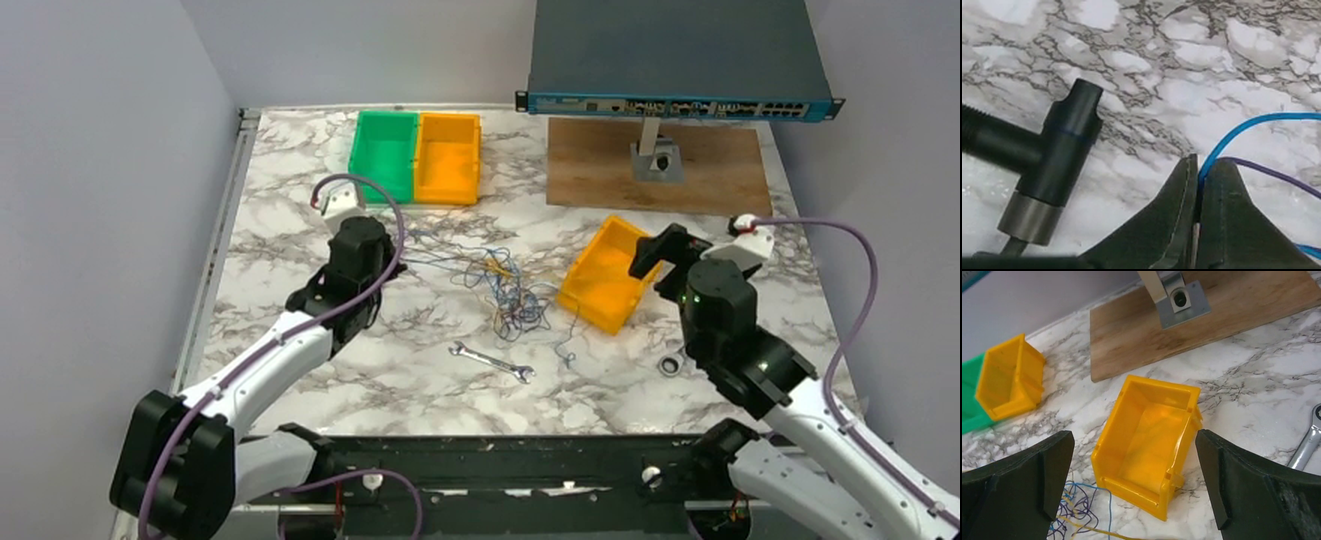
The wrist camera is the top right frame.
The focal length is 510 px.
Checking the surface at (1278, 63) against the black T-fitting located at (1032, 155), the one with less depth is the black T-fitting located at (1032, 155).
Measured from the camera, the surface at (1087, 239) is 26 centimeters away.
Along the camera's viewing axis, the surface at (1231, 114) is 28 centimeters out.
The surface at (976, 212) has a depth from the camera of 25 centimeters.
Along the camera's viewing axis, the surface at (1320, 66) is 29 centimeters out.
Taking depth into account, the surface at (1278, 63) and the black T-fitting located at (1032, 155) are 15 centimeters apart.
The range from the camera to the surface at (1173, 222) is 10 centimeters.
